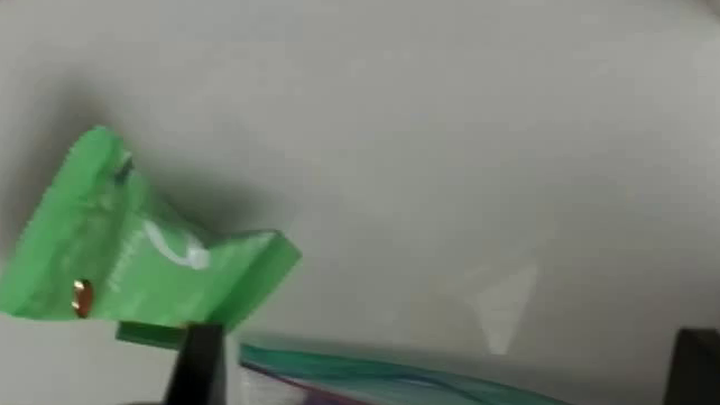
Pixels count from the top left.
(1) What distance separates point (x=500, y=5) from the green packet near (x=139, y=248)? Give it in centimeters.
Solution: 15.4 centimeters
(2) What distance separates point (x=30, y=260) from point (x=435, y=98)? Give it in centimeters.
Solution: 16.4 centimeters
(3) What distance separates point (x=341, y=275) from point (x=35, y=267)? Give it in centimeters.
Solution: 12.1 centimeters
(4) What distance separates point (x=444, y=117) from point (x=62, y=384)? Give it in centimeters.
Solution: 20.2 centimeters
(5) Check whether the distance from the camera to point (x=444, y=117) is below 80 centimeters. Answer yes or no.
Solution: yes
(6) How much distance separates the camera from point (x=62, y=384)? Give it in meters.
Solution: 0.352 meters
